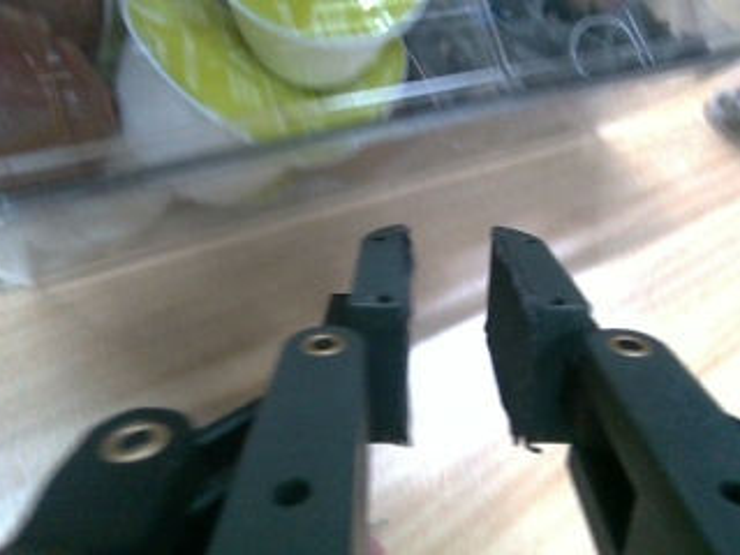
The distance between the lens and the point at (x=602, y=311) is 187 mm.
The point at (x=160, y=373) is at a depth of 156 mm.
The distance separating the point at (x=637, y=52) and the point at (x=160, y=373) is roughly 193 mm.
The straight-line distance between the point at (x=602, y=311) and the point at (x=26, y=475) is 189 mm.
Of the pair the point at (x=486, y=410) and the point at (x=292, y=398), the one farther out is the point at (x=486, y=410).
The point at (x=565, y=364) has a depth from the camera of 82 mm.
